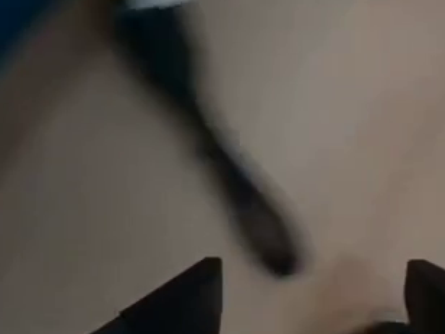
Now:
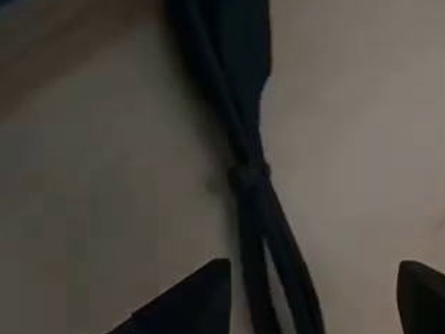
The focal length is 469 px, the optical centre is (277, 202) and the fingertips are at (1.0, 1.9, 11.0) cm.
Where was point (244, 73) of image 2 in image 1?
[178, 76]
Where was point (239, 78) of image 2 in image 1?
[178, 78]
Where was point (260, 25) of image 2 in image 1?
[177, 34]
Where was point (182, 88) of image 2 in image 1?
[144, 93]
